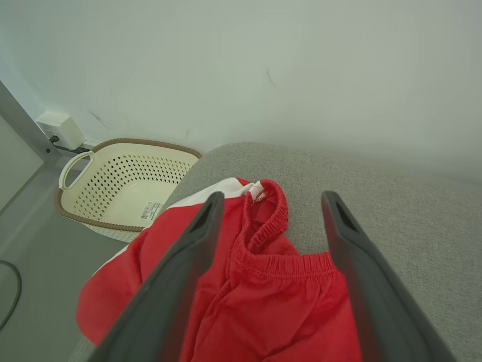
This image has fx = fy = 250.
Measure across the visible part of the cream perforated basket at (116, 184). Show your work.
Actual span ~ 22.4 cm
Opposite edges: (87, 226), (147, 140)
Span in the image = sqrt((147 - 87)**2 + (226 - 140)**2) = 105 px
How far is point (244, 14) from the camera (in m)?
0.34
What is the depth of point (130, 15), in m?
0.38
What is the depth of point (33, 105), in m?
0.57
